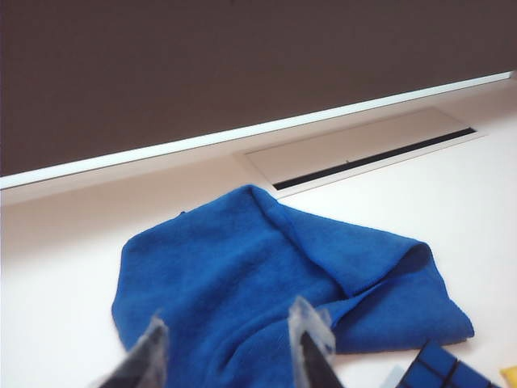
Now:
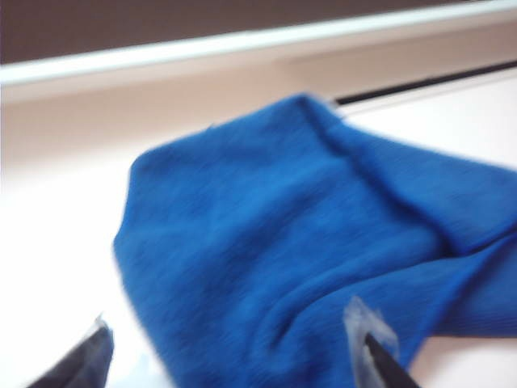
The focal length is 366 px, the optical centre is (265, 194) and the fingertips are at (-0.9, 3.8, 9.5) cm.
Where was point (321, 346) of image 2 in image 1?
[251, 366]
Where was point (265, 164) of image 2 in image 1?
[221, 239]
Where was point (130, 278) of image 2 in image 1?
[125, 332]
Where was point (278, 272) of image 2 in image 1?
[228, 319]
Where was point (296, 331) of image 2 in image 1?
[237, 356]
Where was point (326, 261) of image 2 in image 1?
[260, 308]
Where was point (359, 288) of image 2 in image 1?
[279, 325]
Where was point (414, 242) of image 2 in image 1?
[319, 290]
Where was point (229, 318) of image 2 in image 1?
[194, 354]
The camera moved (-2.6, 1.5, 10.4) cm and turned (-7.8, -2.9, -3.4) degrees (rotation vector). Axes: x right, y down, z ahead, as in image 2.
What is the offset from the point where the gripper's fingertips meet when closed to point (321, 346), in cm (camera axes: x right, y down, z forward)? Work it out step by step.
In image 1: (251, 366)
Lens distortion: small
Corrected for the turn = (251, 366) rotated by (7.8, 2.9, 3.4) degrees = (262, 308)
Parallax in x = 262 - 321 = -59 px
Pixels from centre = 262 - 265 = -3 px
Depth = (focal length * move right - pixels from centre * move ahead) / parallax = (366 * (-2.6) - (-3) * 10.4) / (-59) = (-951.6 - (-31.2)) / (-59) = -920.4 / (-59) = 15.6 cm
Right of the camera = (x - centre x) * depth / focal length = (321 - 265) * 15.6 / 366 = 2.4 cm
Down from the camera = (y - centre y) * depth / focal length = (346 - 194) * 15.6 / 366 = 6.5 cm
From the fingertips = (right, down, depth) - fingertips = (2.4, 6.5, 15.6) - (-0.9, 3.8, 9.5) = (3.3, 2.7, 6.1) cm
Would the fingertips close on that exact spot? no
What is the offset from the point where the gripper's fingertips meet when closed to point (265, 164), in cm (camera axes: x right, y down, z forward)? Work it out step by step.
In image 1: (221, 239)
Lens distortion: small
Corrected for the turn = (221, 239) rotated by (7.8, 2.9, 3.4) degrees = (239, 187)
Parallax in x = 239 - 265 = -26 px
Pixels from centre = 239 - 265 = -26 px
Depth = (focal length * move right - pixels from centre * move ahead) / parallax = (366 * (-2.6) - (-26) * 10.4) / (-26) = (-951.6 - (-270.4)) / (-26) = -681.2 / (-26) = 26.2 cm
Right of the camera = (x - centre x) * depth / focal length = (265 - 265) * 26.2 / 366 = 0.0 cm
Down from the camera = (y - centre y) * depth / focal length = (164 - 194) * 26.2 / 366 = -2.1 cm
From the fingertips = (right, down, depth) - fingertips = (0.0, -2.1, 26.2) - (-0.9, 3.8, 9.5) = (0.9, -5.9, 16.7) cm
Would the fingertips close on that exact spot? no
